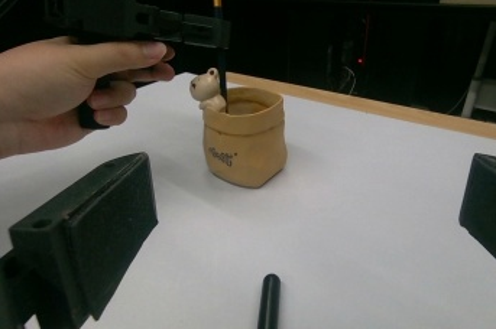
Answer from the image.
From the viewpoint of this photo, the tan pot is 27.2 cm away.
The width of the tan pot is 7.5 cm.
